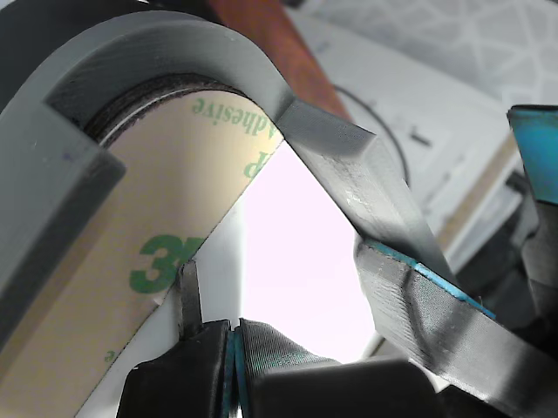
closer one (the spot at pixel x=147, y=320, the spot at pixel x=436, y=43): The spot at pixel x=147, y=320.
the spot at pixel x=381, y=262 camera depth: 13.9 cm.
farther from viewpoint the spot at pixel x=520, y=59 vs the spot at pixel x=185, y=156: The spot at pixel x=520, y=59.
